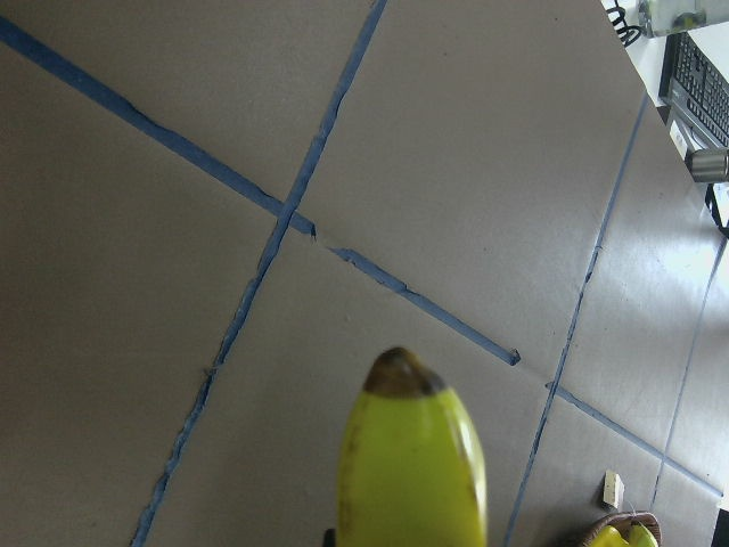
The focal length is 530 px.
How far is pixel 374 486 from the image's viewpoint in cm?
13.4

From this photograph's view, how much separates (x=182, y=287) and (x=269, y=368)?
80 millimetres

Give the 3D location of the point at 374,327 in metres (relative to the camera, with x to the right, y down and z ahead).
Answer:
(0.007, 0.039, 0.401)

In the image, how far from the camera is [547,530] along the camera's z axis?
0.605 meters

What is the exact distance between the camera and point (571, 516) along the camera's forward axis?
0.642m

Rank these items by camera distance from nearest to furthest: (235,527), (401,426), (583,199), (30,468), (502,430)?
1. (401,426)
2. (30,468)
3. (235,527)
4. (502,430)
5. (583,199)

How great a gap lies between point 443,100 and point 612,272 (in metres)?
0.360

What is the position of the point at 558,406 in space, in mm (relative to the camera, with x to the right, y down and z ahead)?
(218, 146, 598)

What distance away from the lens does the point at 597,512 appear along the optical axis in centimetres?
68.9

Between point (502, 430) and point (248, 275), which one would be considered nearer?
point (248, 275)

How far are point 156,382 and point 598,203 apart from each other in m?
0.522

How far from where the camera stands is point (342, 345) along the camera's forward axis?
0.382m

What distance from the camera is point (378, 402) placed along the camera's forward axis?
0.490ft

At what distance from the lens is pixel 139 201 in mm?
281

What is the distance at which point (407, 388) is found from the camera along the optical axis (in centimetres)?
15.7

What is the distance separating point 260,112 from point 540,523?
533mm

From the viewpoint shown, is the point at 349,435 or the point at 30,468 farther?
the point at 30,468

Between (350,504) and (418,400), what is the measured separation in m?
0.034

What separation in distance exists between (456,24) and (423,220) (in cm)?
16.2

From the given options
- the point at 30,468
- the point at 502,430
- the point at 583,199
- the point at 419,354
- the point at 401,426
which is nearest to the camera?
the point at 401,426

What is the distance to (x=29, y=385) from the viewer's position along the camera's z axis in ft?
0.838

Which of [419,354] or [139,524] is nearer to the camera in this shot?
[139,524]

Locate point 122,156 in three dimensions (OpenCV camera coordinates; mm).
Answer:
(-125, -62, 274)
